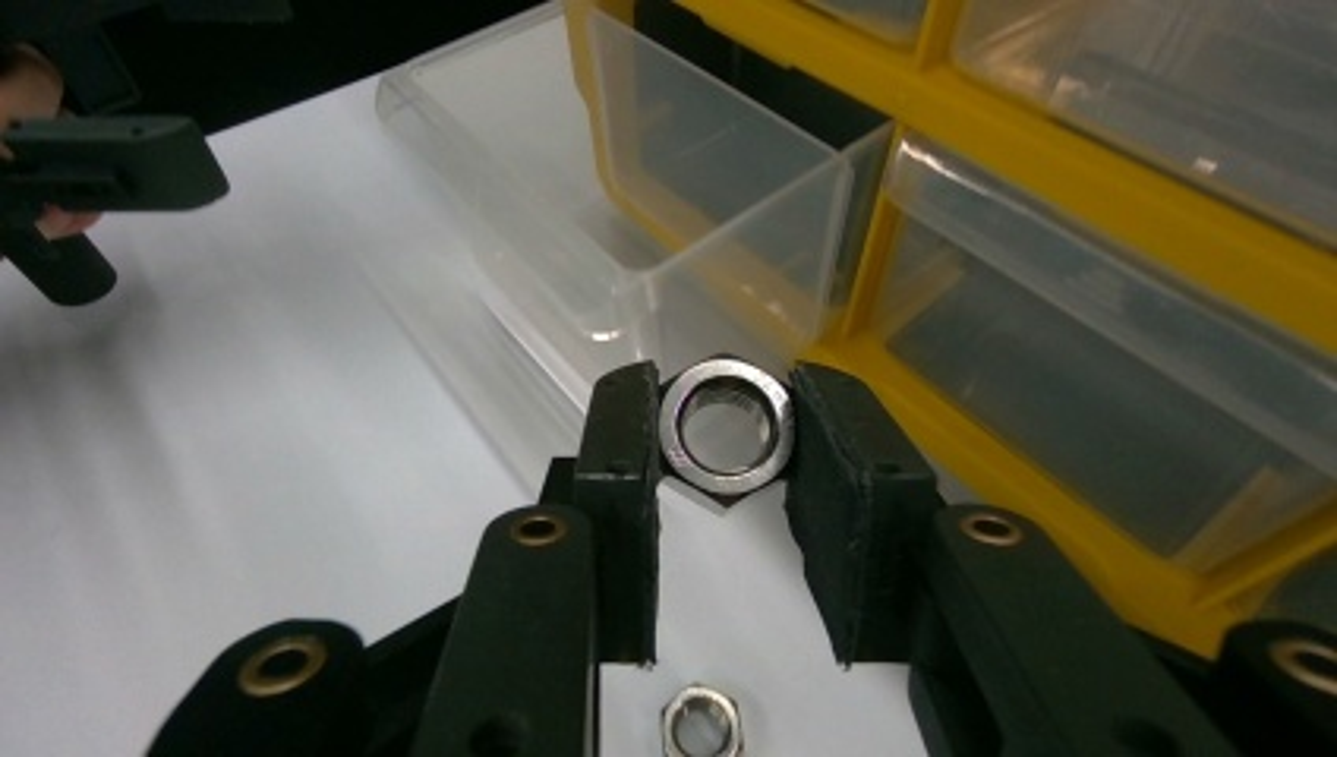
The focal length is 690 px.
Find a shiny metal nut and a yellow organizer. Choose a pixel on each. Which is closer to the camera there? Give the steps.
Shiny metal nut: pixel (698, 708), depth ≈ 18.8 cm
Yellow organizer: pixel (1149, 348), depth ≈ 14.1 cm
Depths: 14.1 < 18.8
Answer: yellow organizer
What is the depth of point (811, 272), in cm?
19.6
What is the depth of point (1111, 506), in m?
0.189
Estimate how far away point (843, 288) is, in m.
0.219
